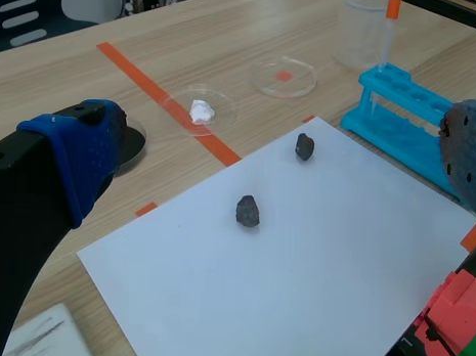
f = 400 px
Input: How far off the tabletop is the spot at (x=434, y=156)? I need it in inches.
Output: 0.6 inches
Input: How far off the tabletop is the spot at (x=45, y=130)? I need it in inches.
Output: 9.5 inches
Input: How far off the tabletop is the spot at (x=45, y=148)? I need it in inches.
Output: 9.5 inches
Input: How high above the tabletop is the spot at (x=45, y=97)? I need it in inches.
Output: 0.0 inches
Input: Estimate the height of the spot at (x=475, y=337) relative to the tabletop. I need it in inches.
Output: 0.7 inches
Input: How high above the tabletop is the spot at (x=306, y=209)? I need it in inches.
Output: 0.0 inches
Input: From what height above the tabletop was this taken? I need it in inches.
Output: 11.8 inches
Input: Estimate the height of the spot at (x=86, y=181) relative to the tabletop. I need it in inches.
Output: 8.8 inches
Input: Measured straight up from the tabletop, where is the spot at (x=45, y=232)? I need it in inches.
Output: 8.9 inches
